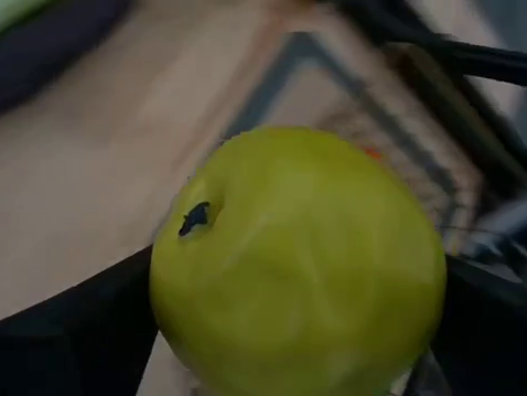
What is the up/down distance the TCP must travel in the tool frame to align with the round yellow-green fruit? (in cm) Positive means up. 1.9
